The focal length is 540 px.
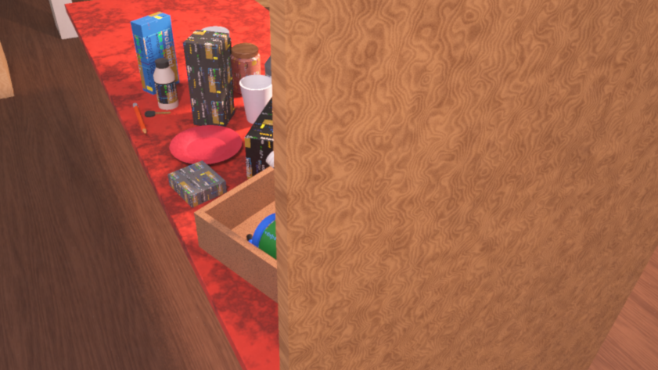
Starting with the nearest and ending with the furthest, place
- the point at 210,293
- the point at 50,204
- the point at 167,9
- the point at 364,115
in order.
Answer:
1. the point at 364,115
2. the point at 210,293
3. the point at 167,9
4. the point at 50,204

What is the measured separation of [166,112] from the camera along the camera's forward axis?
124.6cm

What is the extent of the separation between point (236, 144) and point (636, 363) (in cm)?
131.0

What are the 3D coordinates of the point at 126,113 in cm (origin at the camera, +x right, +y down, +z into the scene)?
(-46.9, -16.7, 124.3)

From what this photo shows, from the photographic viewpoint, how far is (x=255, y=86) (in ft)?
4.030

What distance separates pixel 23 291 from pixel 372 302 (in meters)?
1.567

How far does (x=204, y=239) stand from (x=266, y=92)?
41.9cm

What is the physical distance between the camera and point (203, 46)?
1.089 meters

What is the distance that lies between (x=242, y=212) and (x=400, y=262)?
50.3cm

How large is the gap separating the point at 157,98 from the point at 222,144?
0.235 metres

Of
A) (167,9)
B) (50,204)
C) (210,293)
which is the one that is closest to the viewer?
(210,293)

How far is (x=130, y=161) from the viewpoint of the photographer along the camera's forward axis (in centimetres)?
226.0

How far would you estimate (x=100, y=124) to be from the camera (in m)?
2.481

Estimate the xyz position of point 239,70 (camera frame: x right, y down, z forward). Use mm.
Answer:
(-213, -274, 1285)

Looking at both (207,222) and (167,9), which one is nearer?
(207,222)

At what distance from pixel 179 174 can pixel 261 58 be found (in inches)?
23.65

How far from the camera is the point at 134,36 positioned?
1.242m

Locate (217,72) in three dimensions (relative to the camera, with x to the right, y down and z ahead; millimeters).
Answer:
(-231, -234, 1118)

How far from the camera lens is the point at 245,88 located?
45.88 inches

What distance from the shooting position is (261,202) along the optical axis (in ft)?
3.200

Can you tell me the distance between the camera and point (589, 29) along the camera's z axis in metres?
0.438

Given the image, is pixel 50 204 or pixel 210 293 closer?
pixel 210 293

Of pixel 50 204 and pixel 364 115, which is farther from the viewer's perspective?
pixel 50 204
